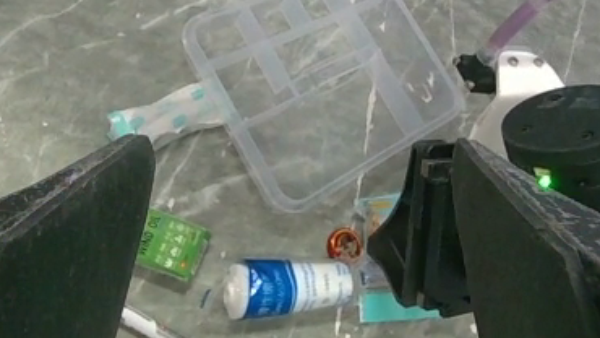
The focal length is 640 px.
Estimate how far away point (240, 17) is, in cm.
49.2
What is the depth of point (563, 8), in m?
0.695
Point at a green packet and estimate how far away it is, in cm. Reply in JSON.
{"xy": [174, 244], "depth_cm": 39.2}
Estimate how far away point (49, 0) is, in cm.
43.9
